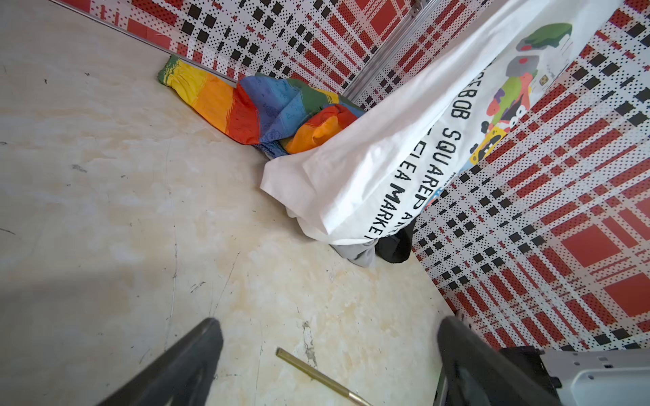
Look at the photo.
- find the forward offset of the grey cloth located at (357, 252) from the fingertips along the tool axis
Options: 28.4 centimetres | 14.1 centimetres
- 28.4 centimetres
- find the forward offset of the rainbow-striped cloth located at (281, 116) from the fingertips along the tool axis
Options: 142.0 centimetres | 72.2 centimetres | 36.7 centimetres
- 36.7 centimetres
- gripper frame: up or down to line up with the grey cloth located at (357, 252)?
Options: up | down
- down
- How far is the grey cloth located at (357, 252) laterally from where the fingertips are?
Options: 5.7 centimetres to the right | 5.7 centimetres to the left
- 5.7 centimetres to the right
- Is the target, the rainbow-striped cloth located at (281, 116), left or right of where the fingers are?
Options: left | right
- left
